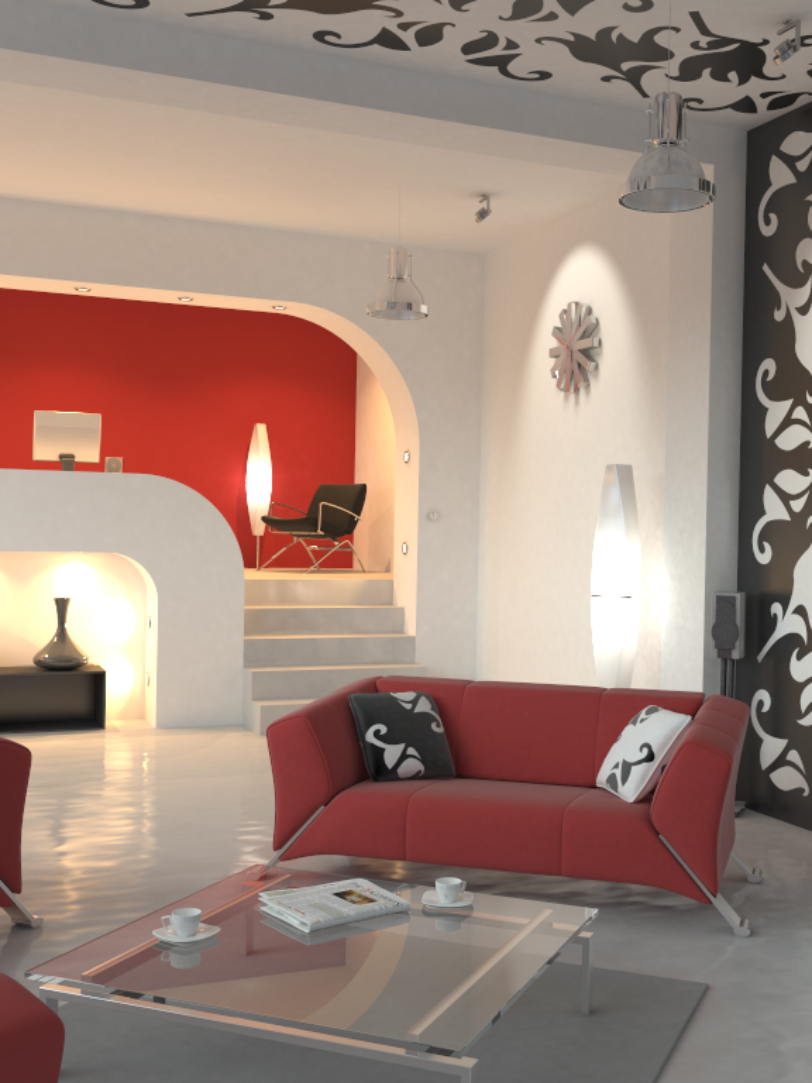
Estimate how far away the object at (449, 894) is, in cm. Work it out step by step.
Edges: (421, 899), (472, 899)
Actual size ≈ 15.3 cm
Size in pixels = 472 - 421 = 51 px
Focal length ≈ 1250 px
Depth = focal length · actual size / size in pixels = 1250 · 15.3 / 51 = 375.0 cm
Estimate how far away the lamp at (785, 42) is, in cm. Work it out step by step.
Edges: (799, 20), (774, 64)
Actual size ≈ 20.5 cm
Size in pixels = √((799 - 774)² + (64 - 20)²) = 51 px
Depth = focal length · actual size / size in pixels = 1250 · 20.5 / 51 = 502.5 cm
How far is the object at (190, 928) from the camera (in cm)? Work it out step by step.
Edges: (156, 938), (217, 926)
Actual size ≈ 16.8 cm
Size in pixels = √((217 - 156)² + (938 - 926)²) = 62 px
Depth = focal length · actual size / size in pixels = 1250 · 16.8 / 62 = 338.7 cm
